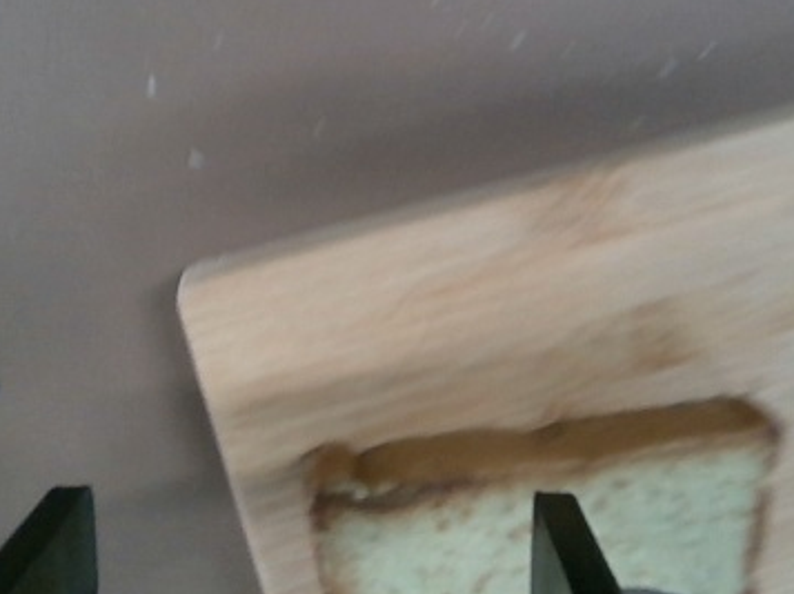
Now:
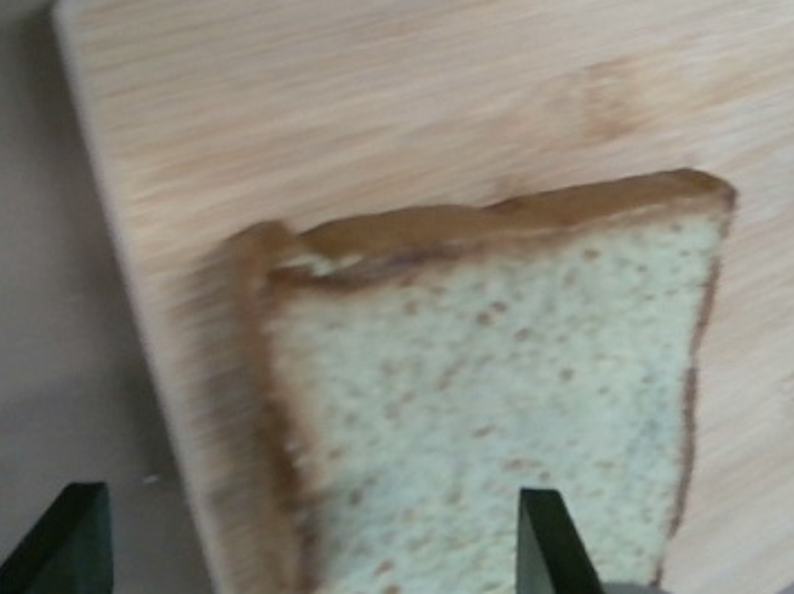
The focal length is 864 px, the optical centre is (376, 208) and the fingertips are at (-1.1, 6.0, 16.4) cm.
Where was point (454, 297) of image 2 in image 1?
[483, 518]
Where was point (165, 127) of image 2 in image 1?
[250, 374]
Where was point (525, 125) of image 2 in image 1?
[571, 360]
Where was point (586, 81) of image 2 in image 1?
[629, 320]
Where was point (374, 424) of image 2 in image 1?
out of view
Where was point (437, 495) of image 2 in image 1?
out of view
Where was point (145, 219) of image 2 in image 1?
[236, 440]
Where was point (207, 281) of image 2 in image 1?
[286, 487]
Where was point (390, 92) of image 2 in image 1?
[438, 339]
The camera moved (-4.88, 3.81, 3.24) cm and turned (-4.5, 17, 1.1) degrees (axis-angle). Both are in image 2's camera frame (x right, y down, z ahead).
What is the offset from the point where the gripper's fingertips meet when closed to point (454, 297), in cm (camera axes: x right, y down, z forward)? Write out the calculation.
In image 1: (483, 518)
Lens distortion: small
Corrected for the turn = (483, 518) rotated by (4.5, -17, -1.1) degrees = (230, 445)
Shift in x = 230 - 454 = -224 px
Pixels from centre = 230 - 376 = -146 px
Depth = (focal length * move right - pixels from centre * move ahead) / shift = (864 * (-4.88) - (-146) * 3.24) / (-224) = (-4216.32 - (-473.04)) / (-224) = -3743.28 / (-224) = 16.7 cm
Right of the camera = (x - centre x) * depth / focal length = (454 - 376) * 16.7 / 864 = 1.5 cm
Down from the camera = (y - centre y) * depth / focal length = (297 - 208) * 16.7 / 864 = 1.7 cm
Offset = (right, down, depth) - fingertips = (1.5, 1.7, 16.7) - (-1.1, 6.0, 16.4) = (2.6, -4.3, 0.3) cm
Between the fingers? no
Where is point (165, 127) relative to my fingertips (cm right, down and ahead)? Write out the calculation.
In image 1: (250, 374)
Lens distortion: small
Corrected for the turn = (250, 374) rotated by (4.5, -17, -1.1) degrees = (-26, 321)
Shift in y = 321 - 127 = 194 px
Pixels from centre = 321 - 208 = 113 px
Depth = (focal length * move down - pixels from centre * move ahead) / shift = (864 * 3.81 - 113 * 3.24) / 194 = (3291.84 - 366.12) / 194 = 2925.72 / 194 = 15.1 cm
Right of the camera = (x - centre x) * depth / focal length = (165 - 376) * 15.1 / 864 = -3.7 cm
Down from the camera = (y - centre y) * depth / focal length = (127 - 208) * 15.1 / 864 = -1.4 cm
Offset = (right, down, depth) - fingertips = (-3.7, -1.4, 15.1) - (-1.1, 6.0, 16.4) = (-2.6, -7.4, -1.3) cm
Between the fingers? no
